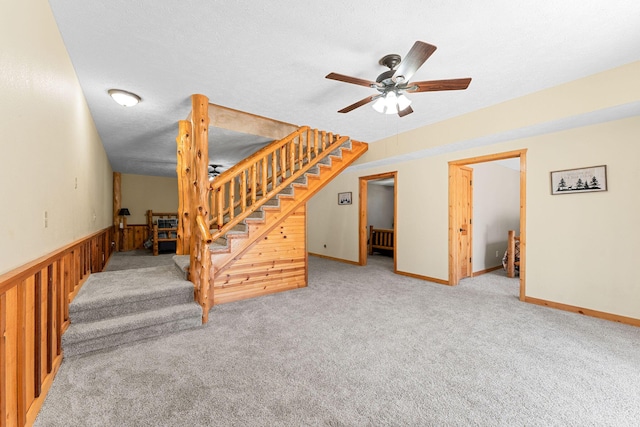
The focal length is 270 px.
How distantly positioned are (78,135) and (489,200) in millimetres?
6486

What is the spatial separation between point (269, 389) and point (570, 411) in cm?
181

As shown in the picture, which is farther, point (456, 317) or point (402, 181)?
point (402, 181)

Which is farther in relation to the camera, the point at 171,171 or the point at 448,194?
the point at 171,171

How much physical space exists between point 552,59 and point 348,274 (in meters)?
4.03

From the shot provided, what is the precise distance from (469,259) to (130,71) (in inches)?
222

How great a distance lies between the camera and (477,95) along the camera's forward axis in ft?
10.5

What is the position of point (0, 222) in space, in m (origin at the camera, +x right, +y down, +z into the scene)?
(-1.41, 0.04, 1.21)

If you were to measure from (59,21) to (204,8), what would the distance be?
1.07m

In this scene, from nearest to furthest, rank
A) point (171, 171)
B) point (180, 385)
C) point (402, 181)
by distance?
point (180, 385) < point (402, 181) < point (171, 171)

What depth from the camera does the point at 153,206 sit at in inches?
346

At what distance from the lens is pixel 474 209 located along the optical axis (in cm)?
513

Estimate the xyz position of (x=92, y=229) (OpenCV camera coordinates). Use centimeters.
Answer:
(-323, 23, 389)

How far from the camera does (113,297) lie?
258 centimetres

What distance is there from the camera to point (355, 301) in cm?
357

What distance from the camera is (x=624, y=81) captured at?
257 cm

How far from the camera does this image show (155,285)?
297 centimetres

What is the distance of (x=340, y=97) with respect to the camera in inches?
129

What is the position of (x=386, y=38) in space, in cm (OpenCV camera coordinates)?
(52, -138, 216)

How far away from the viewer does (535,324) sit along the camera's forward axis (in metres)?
2.87

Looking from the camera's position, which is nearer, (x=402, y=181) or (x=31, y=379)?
(x=31, y=379)

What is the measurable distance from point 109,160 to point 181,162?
3.68 m

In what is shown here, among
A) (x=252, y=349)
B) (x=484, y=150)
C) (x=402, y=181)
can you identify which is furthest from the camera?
(x=402, y=181)
